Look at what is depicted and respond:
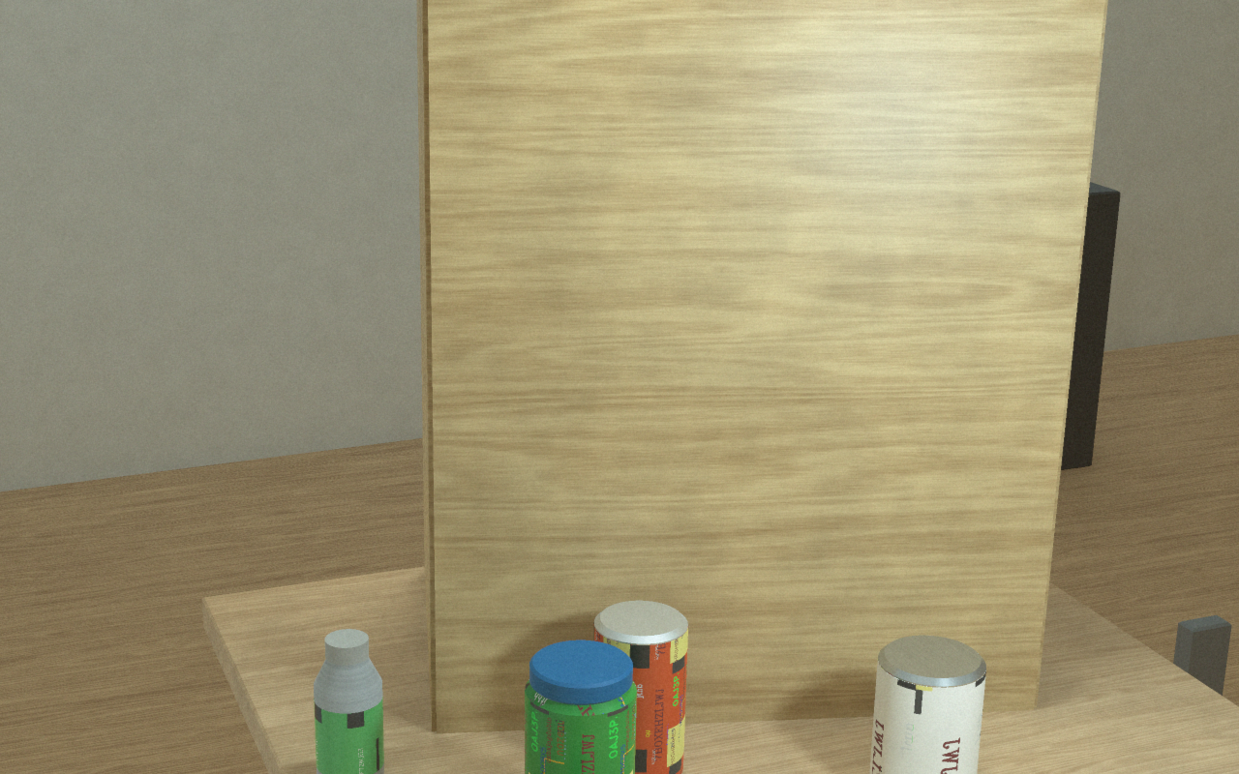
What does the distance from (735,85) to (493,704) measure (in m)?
0.490

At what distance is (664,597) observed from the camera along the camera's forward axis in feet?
4.457

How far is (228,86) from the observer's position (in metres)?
3.683

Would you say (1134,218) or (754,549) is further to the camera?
(1134,218)

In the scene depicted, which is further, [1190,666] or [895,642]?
[1190,666]

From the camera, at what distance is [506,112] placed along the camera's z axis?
123.3 centimetres

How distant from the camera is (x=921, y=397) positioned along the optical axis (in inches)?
52.49

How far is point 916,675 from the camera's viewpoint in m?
1.237

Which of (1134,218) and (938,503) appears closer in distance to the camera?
(938,503)

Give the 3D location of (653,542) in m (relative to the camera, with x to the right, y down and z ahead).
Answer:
(0.025, 0.114, 1.344)

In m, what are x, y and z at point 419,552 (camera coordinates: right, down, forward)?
(-0.378, 0.314, 3.476)

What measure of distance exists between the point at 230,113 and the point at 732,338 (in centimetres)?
260.1

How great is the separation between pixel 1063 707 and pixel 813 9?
22.90 inches

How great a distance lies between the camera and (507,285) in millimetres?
1271

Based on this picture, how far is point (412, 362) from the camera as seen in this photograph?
4025 millimetres

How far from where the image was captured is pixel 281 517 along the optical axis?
3.632 m

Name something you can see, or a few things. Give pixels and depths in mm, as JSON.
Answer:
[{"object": "bottle", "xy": [348, 707], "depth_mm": 1259}]

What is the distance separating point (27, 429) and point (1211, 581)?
7.661ft
